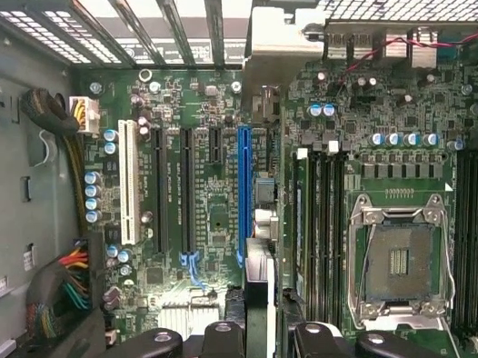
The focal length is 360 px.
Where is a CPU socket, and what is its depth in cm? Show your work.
Pixel: (400, 280)
Edge pixels: (401, 206), (401, 323)
Size in pixels = 323 − 206 = 117 px
Physical size ≈ 8.7 cm
Depth = focal length × physical size ÷ size in pixels = 360 × 8.7 ÷ 117 = 26.8 cm
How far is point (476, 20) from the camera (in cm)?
22.3
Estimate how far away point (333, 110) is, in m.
0.25
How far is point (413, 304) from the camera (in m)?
0.27
